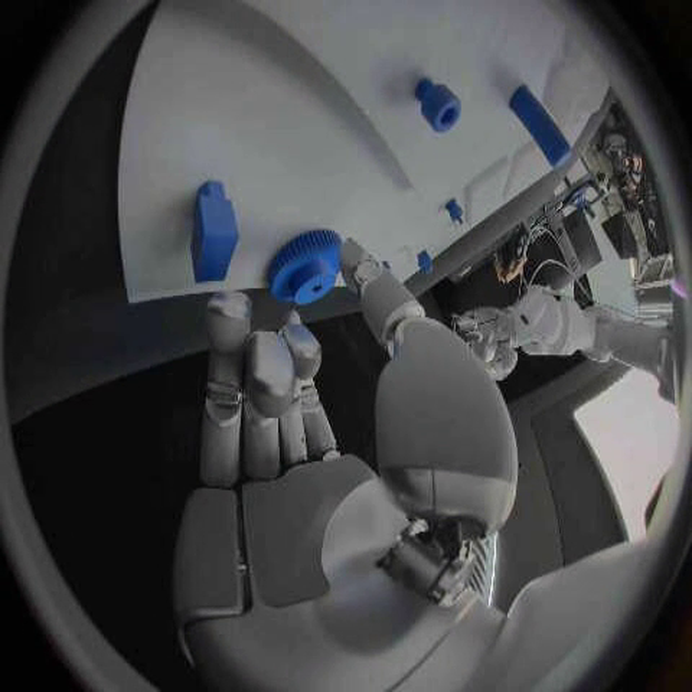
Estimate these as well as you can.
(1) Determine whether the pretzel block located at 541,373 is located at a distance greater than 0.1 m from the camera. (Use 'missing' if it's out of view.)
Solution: missing
(2) Guess how far the spot at 376,154 is from the lens. (Unit: meters) Roughly is fine.
Solution: 0.08 m.
(3) At which pixel can you see a blue block, and how far away, in meters? (Use 'missing' if it's out of view.)
Solution: 214,232, 0.05 m
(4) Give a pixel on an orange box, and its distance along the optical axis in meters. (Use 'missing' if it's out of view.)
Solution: missing
